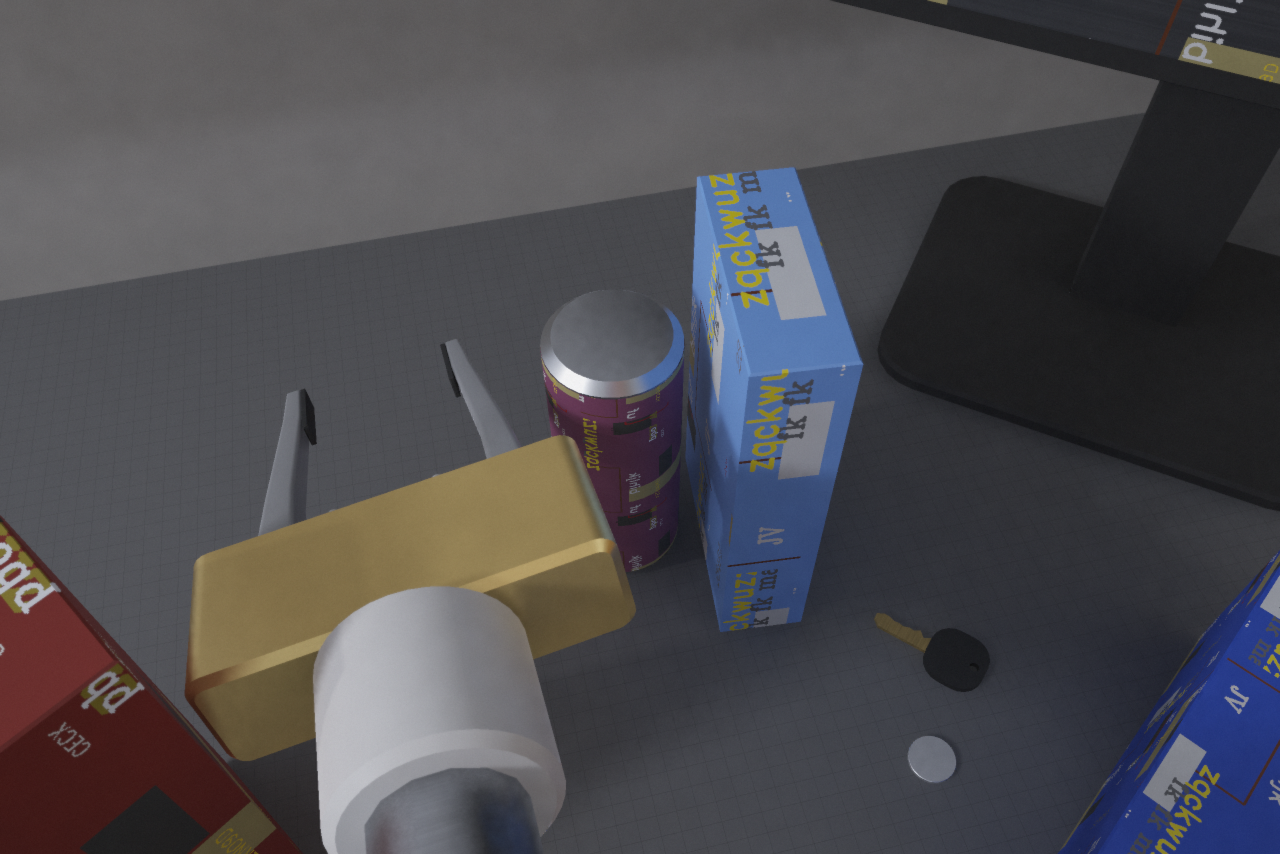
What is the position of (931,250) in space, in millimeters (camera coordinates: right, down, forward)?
(161, -98, 590)

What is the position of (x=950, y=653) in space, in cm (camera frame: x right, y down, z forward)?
(13.2, 9.6, 45.4)

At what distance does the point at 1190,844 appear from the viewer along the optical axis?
0.313 meters

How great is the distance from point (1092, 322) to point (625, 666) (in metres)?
0.306

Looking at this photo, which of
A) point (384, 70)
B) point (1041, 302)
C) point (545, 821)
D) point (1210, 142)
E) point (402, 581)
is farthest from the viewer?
point (384, 70)

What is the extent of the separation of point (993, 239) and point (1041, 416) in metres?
0.124

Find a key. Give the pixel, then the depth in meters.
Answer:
[944, 653], 0.454 meters

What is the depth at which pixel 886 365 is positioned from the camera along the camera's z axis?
1.792 feet

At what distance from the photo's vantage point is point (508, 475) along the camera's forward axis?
1.076ft

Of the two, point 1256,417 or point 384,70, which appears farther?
point 384,70

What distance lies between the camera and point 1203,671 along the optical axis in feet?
1.209

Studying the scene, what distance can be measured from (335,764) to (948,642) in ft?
0.948

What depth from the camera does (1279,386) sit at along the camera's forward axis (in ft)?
1.739

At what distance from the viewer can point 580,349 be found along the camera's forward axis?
38.5 cm

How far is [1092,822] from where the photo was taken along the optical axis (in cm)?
37.2

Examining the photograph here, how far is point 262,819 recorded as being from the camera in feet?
1.094

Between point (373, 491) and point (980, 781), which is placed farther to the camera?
point (373, 491)

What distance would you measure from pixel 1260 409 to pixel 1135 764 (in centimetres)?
23.7

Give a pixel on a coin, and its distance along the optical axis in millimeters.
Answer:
[931, 759], 427 millimeters
